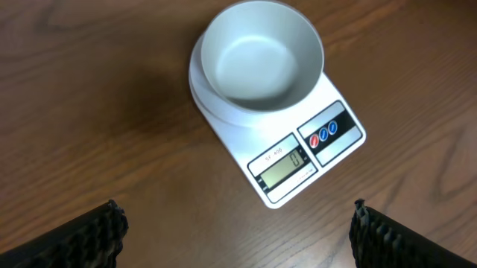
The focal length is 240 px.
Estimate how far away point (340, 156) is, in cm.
29.0
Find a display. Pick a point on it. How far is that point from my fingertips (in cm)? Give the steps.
Where the fingertips would meet: pixel (238, 219), depth ~ 9.5 cm
Display: pixel (291, 162), depth ~ 28.1 cm
Ahead = object depth - fingertip depth = 28.1 - 9.5 = 18.6 cm
Right of the fingertips ~ 5.9 cm
Down from the fingertips ~ -0.1 cm
Straight-line distance = sqrt(ahead**2 + right**2 + down**2) = sqrt(18.6**2 + 5.9**2 + (-0.1)**2) = 19.5 cm
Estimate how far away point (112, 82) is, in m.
0.305
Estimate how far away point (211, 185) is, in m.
0.287
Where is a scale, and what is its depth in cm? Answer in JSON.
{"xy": [287, 144], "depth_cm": 28.2}
